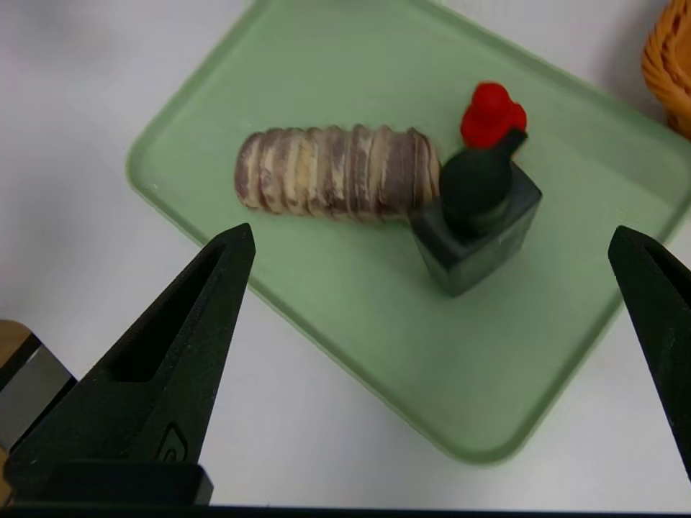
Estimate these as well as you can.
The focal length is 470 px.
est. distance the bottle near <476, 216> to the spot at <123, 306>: 30.3 centimeters
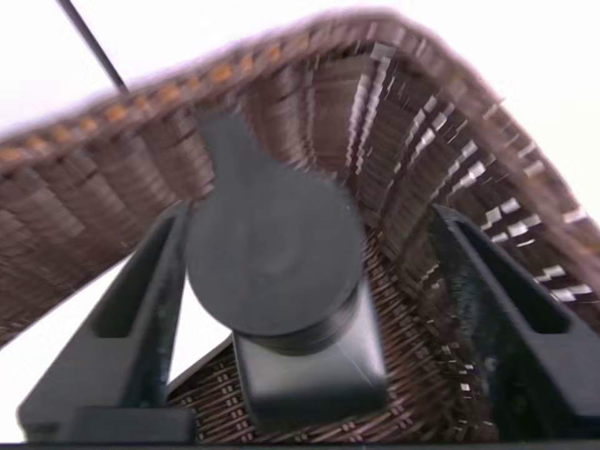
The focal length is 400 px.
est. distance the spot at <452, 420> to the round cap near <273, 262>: 15.4 centimeters
